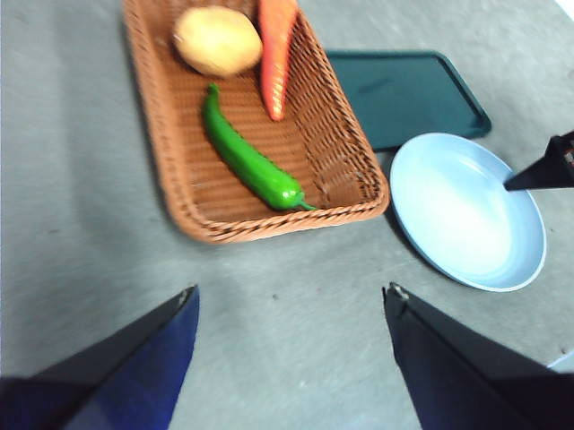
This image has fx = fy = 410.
1. Left or right of the gripper: the plate seen at (466, 210)?
right
2. From the fingertips, how far forward (along the gripper axis) is the plate seen at (466, 210) (centimetres)? Number only.
34
